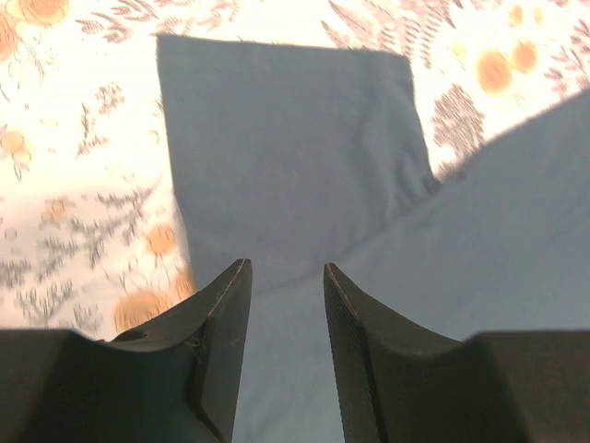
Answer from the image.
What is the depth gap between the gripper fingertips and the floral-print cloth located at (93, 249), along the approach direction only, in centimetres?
Looks like 5.8 centimetres.

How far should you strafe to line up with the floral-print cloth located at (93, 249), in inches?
5.0 inches left, roughly.

